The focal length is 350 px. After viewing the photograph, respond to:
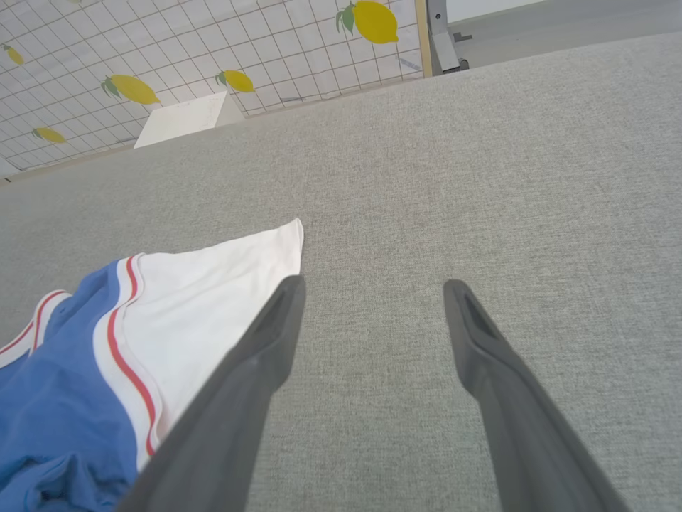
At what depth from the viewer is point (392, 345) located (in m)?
0.180

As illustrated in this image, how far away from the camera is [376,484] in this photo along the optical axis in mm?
153

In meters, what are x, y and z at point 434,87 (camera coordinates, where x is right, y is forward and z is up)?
(0.083, 0.303, 0.149)

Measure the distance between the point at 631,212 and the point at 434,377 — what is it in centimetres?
14.3

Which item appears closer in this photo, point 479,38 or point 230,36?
point 230,36

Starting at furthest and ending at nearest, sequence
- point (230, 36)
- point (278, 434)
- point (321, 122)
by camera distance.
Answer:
point (230, 36)
point (321, 122)
point (278, 434)

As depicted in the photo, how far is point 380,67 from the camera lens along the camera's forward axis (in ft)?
2.519

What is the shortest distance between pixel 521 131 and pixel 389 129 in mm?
98

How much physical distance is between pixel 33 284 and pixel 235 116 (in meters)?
0.669

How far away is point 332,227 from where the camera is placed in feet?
0.765

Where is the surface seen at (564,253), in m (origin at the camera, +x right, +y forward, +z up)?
(0.120, 0.180, 0.001)

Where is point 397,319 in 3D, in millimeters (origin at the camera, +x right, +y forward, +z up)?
(31, 187, -34)

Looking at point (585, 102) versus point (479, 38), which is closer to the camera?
point (585, 102)

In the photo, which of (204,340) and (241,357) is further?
(204,340)

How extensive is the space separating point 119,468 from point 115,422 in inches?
0.91

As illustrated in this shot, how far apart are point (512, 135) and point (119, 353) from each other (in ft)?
0.940

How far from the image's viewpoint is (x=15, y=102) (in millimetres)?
891

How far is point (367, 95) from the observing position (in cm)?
32.7

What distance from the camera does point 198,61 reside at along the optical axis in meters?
0.783

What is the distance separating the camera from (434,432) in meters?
0.156

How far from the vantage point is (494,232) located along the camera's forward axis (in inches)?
7.77

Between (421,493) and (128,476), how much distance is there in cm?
14.0

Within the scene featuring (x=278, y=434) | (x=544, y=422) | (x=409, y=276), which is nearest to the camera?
(x=544, y=422)
